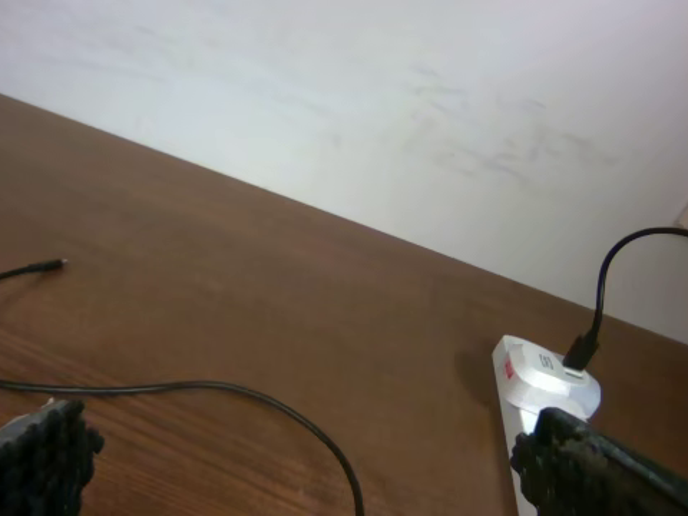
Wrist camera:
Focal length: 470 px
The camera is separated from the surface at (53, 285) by 34.6 centimetres.
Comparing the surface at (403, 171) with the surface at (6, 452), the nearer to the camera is the surface at (6, 452).
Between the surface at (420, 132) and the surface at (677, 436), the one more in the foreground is the surface at (677, 436).
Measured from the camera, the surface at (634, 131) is 54.6 centimetres away.
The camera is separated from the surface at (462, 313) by 52.0 centimetres.
